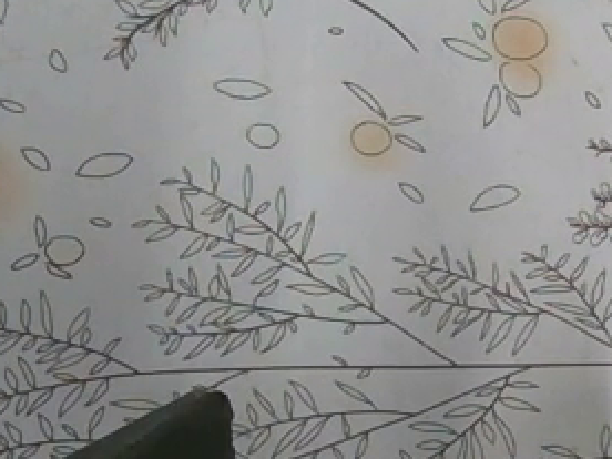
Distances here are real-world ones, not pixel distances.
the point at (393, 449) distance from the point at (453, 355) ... 2 cm
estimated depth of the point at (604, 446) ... 19 cm
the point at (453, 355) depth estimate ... 20 cm
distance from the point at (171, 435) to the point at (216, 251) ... 7 cm
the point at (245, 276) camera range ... 20 cm
